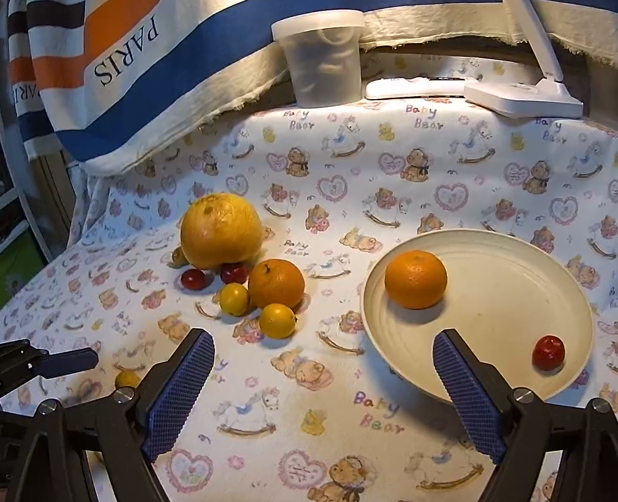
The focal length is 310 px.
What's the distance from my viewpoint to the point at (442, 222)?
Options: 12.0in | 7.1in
12.0in
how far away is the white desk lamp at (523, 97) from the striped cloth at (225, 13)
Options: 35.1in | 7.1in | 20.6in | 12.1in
12.1in
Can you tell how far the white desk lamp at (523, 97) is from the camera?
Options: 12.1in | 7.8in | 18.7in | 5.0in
7.8in
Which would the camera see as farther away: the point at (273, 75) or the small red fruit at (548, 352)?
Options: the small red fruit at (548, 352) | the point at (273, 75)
the point at (273, 75)
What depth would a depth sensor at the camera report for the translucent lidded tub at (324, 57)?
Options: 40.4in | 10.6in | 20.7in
10.6in
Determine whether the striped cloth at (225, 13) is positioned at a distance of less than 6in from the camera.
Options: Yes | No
No
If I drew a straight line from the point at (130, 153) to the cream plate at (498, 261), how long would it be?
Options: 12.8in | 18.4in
18.4in
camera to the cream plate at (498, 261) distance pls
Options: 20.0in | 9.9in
9.9in
